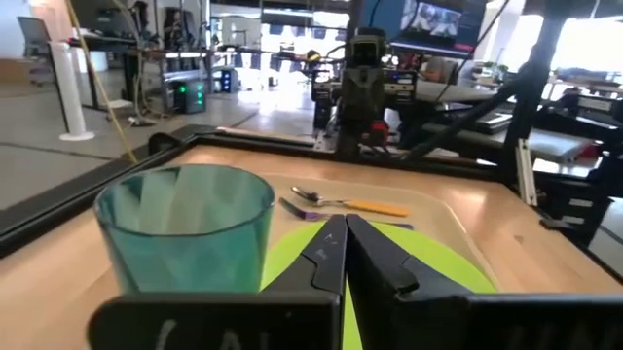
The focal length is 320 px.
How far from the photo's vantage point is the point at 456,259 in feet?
1.247

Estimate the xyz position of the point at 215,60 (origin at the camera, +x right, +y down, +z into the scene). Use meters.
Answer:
(-1.511, -1.802, 4.819)

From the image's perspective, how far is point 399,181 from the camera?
2.181 feet

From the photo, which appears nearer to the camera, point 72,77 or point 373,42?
point 373,42

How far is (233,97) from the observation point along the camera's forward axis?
5169mm

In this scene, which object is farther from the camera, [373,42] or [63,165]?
[63,165]

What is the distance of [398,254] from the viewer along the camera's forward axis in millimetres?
75

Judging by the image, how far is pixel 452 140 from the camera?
0.847 meters

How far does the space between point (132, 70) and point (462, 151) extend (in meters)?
4.044

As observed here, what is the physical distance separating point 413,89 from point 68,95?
11.075 ft

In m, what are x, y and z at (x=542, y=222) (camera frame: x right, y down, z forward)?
(0.393, 0.076, 0.536)

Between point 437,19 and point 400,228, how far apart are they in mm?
1009

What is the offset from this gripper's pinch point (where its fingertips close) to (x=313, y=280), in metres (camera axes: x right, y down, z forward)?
(-0.010, 0.001, -0.047)

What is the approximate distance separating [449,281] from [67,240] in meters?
0.436

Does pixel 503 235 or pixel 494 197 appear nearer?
pixel 503 235

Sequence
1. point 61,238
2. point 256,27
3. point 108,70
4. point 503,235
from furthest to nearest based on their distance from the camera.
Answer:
1. point 256,27
2. point 108,70
3. point 503,235
4. point 61,238

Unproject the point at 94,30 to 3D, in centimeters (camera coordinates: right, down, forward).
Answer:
(-235.7, -158.7, 335.1)

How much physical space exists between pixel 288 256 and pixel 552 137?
2.905 feet

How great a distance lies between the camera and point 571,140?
837 mm

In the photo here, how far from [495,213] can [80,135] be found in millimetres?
3558

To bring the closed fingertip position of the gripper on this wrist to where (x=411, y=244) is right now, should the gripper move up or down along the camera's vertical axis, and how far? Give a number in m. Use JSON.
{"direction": "down", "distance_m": 0.067}

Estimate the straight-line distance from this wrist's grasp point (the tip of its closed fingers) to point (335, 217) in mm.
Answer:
9

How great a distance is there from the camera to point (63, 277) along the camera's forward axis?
1.006 ft

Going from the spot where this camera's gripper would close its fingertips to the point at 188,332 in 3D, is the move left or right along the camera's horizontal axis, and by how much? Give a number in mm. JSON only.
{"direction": "left", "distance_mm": 24}

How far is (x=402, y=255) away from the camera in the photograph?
2.95 inches

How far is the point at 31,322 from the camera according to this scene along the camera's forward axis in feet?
0.836

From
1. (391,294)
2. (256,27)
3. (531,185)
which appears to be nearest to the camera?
(391,294)
